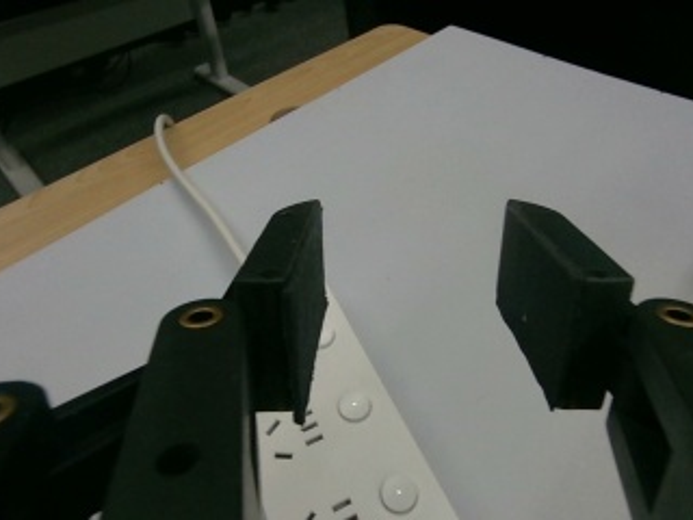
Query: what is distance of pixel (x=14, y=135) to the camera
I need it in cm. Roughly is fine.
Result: 169 centimetres
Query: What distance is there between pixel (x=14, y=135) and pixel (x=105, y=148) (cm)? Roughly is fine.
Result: 35 centimetres
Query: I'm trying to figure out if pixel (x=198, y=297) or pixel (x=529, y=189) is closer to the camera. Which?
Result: Pixel (x=198, y=297)
